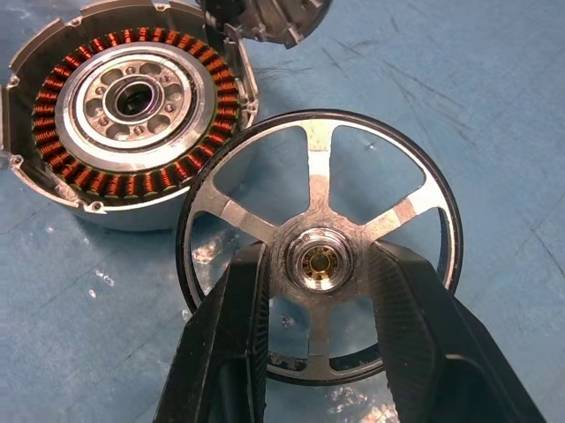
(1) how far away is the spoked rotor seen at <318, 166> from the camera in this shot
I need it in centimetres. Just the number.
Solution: 9.7
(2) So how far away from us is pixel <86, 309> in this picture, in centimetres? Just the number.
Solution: 13.6
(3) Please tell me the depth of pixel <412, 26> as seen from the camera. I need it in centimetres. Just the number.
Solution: 19.1
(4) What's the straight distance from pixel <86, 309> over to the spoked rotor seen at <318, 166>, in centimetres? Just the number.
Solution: 10.8
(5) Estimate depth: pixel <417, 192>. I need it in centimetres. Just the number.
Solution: 9.7
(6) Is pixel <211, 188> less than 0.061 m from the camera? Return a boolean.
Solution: false
